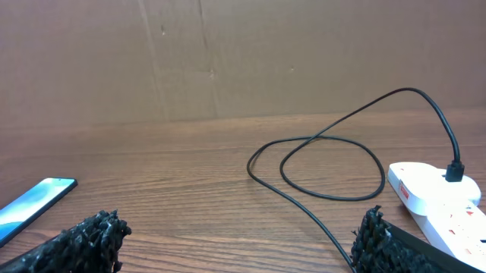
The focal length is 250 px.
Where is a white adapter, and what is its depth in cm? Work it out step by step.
Location: (441, 201)
Endpoints: (421, 229), (479, 190)
Apparent size = √((479 − 421)² + (229 − 190)²) = 70 px
Physical size ≈ 7.3 cm
Depth = focal length × physical size / apparent size = 250 × 7.3 / 70 = 26.1 cm
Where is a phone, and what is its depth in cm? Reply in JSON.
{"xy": [29, 205], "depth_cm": 39.3}
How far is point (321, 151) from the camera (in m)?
0.457
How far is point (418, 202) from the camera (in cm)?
27.1
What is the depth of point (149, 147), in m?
0.546
